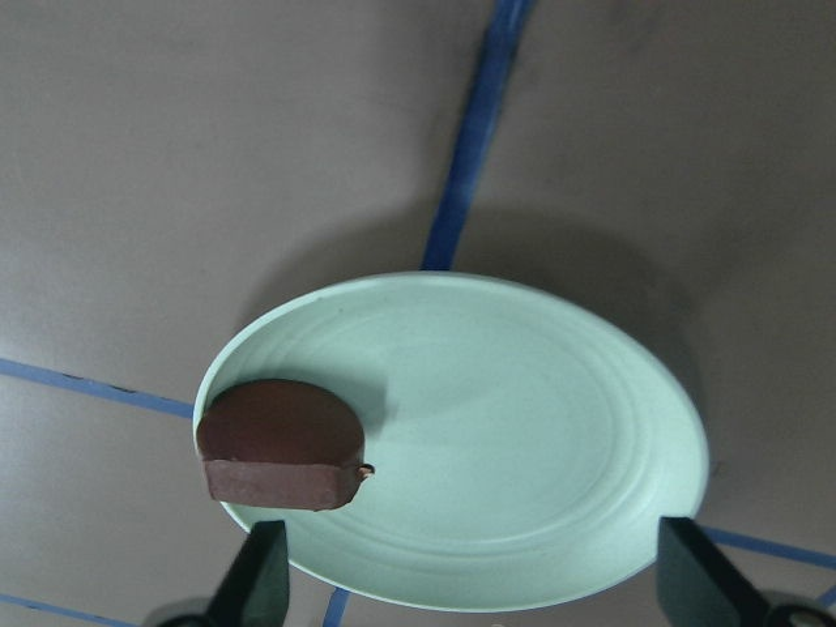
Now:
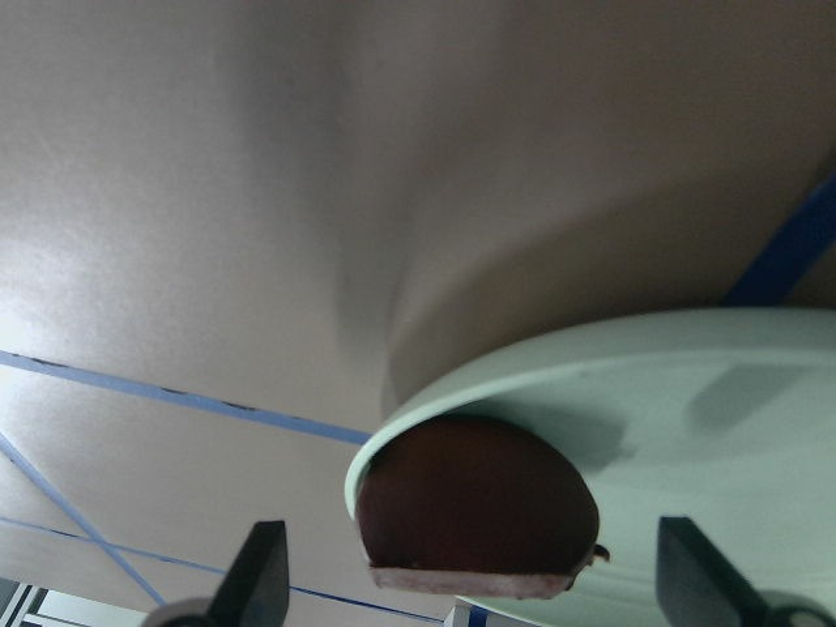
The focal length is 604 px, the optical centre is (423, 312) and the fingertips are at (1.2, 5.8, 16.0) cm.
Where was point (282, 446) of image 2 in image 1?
[154, 431]
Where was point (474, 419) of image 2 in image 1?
[283, 379]
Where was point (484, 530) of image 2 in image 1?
[283, 437]
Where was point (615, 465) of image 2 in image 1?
[389, 422]
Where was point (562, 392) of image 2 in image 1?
[338, 353]
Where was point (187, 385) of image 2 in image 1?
[83, 370]
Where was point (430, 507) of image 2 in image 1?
[247, 424]
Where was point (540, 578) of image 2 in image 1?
[322, 470]
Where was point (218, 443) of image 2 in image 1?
[102, 432]
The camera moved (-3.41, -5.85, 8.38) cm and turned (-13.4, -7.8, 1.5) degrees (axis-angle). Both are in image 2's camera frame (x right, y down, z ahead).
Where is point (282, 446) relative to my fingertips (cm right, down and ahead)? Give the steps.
Match in image 1: (154, 431)
Lens distortion: small
Without the rotation = (154, 431) rotated by (13.4, 7.8, -1.5) degrees = (253, 291)
Disparity in y = 291 - 446 = -155 px
Pixels from centre = 291 - 312 = -21 px
Depth = (focal length * move down - pixels from centre * move ahead) / disparity = (604 * (-5.85) - (-21) * 8.38) / (-155) = (-3533.4 - (-175.98)) / (-155) = -3357.42 / (-155) = 21.7 cm
Right of the camera = (x - centre x) * depth / focal length = (282 - 423) * 21.7 / 604 = -5.1 cm
Down from the camera = (y - centre y) * depth / focal length = (446 - 312) * 21.7 / 604 = 4.8 cm
From the fingertips = (right, down, depth) - fingertips = (-5.1, 4.8, 21.7) - (1.2, 5.8, 16.0) = (-6.3, -1.0, 5.7) cm
Between the fingers? no
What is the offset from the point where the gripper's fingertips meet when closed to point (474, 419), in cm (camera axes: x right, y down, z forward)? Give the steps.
Match in image 1: (283, 379)
Lens distortion: small
Without the rotation = (283, 379) rotated by (13.4, 7.8, -1.5) degrees = (368, 239)
Disparity in y = 239 - 419 = -180 px
Pixels from centre = 239 - 312 = -73 px
Depth = (focal length * move down - pixels from centre * move ahead) / disparity = (604 * (-5.85) - (-73) * 8.38) / (-180) = (-3533.4 - (-611.74)) / (-180) = -2921.66 / (-180) = 16.2 cm
Right of the camera = (x - centre x) * depth / focal length = (474 - 423) * 16.2 / 604 = 1.4 cm
Down from the camera = (y - centre y) * depth / focal length = (419 - 312) * 16.2 / 604 = 2.9 cm
From the fingertips = (right, down, depth) - fingertips = (1.4, 2.9, 16.2) - (1.2, 5.8, 16.0) = (0.2, -2.9, 0.2) cm
Between the fingers? no
